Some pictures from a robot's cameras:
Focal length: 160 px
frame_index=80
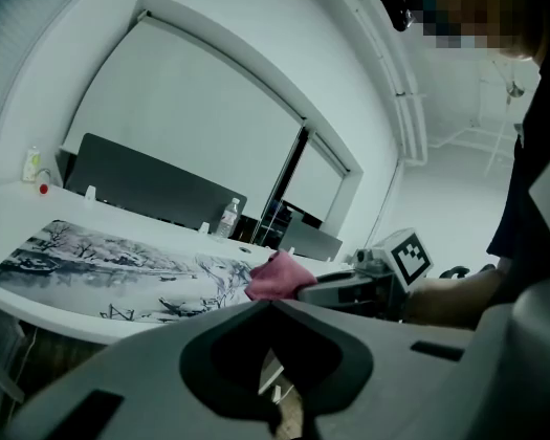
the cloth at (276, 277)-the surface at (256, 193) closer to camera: cloth at (276, 277)
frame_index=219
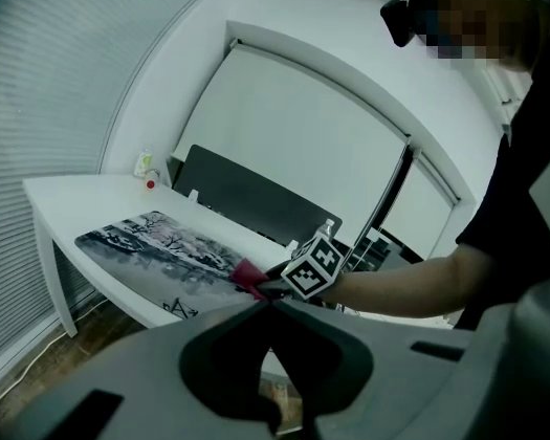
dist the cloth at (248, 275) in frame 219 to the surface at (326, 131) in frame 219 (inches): 34
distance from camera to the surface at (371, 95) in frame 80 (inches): 53
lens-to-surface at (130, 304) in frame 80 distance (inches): 8
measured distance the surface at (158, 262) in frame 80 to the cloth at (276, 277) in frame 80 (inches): 14
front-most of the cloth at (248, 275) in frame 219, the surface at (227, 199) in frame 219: cloth at (248, 275) in frame 219
